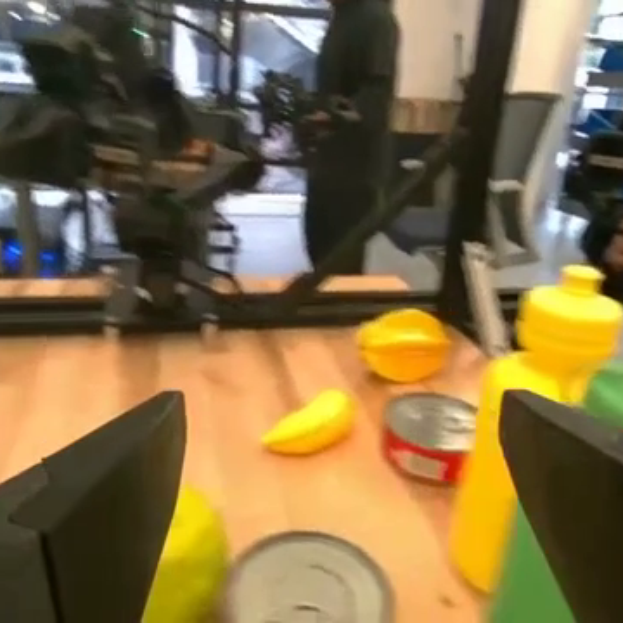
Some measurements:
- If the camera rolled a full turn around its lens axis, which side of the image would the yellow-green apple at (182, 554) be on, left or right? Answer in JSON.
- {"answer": "left"}
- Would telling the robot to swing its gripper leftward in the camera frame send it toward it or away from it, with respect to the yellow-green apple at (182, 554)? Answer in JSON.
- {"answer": "toward it"}
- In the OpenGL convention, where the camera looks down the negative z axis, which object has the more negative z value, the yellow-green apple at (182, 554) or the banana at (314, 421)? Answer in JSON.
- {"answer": "the banana"}
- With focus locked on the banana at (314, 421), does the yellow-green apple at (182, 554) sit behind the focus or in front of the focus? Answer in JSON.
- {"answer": "in front of the focus"}
